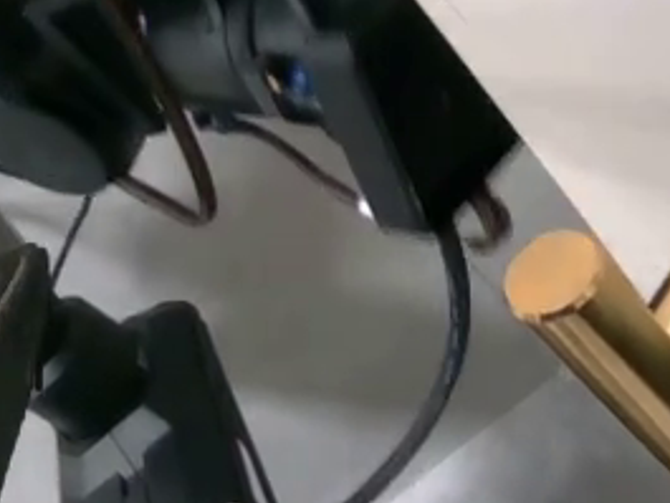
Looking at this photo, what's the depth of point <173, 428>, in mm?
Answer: 562mm.
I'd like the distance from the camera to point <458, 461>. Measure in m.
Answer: 1.026m.
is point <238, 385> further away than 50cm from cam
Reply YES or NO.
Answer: YES.
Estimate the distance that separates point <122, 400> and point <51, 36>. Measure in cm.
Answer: 32.1cm.
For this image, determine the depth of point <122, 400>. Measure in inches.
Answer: 22.7in.
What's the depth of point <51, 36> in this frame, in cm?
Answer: 32.1cm.
